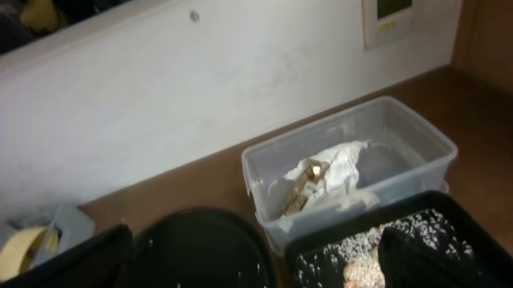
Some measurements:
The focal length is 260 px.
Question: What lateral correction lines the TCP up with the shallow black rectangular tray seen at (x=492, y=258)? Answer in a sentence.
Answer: The left-right offset of the shallow black rectangular tray seen at (x=492, y=258) with respect to the end effector is 31.3 cm right.

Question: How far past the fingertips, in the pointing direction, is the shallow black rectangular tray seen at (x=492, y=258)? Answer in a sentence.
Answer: The along-axis distance from the fingertips to the shallow black rectangular tray seen at (x=492, y=258) works out to 17.7 cm.

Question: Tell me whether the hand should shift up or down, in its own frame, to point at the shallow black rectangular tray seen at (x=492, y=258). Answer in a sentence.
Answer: In the tool frame, pointing straight at the shallow black rectangular tray seen at (x=492, y=258) requires the gripper to move down.

